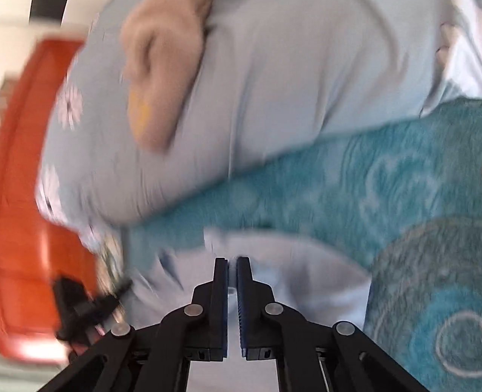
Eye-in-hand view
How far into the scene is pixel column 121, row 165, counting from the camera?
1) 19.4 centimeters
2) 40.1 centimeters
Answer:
2)
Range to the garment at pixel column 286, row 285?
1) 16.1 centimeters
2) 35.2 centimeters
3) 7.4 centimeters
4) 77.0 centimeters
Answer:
1)
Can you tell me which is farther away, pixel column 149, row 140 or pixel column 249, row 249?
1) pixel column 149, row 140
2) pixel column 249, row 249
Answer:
1)
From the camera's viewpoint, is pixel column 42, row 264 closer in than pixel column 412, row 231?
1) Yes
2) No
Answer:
2)
